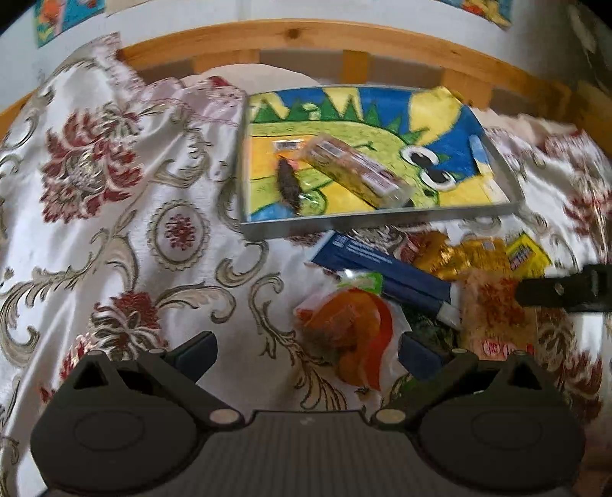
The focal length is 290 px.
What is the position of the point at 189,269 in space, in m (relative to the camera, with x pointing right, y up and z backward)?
(-0.111, -0.004, -0.249)

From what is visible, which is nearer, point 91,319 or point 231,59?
point 91,319

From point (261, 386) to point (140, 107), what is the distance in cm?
37.6

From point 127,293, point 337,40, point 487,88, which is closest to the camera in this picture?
point 127,293

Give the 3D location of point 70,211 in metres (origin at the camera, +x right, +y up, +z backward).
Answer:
(-0.275, 0.063, -0.237)

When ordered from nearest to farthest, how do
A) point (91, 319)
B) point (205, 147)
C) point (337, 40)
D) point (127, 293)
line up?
point (91, 319) → point (127, 293) → point (205, 147) → point (337, 40)

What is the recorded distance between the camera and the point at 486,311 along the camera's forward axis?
0.192 meters

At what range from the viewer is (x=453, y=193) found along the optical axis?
1.050ft

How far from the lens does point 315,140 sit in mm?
322

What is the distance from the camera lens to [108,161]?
0.885 feet

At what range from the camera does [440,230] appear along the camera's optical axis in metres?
0.291

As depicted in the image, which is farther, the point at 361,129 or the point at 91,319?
the point at 361,129

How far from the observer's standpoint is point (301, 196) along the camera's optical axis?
318 millimetres

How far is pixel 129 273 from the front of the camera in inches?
7.86

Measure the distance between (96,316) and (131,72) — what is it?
40.0cm

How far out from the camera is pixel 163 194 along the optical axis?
0.256 metres

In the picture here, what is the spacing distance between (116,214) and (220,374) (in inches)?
8.26

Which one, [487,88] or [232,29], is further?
[487,88]

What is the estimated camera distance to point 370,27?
0.332 m

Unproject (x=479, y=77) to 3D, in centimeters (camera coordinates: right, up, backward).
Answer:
(32.3, 35.4, -37.2)

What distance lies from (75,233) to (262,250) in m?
0.221

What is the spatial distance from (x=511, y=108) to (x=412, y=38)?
27.0 cm

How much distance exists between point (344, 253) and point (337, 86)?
0.292 meters
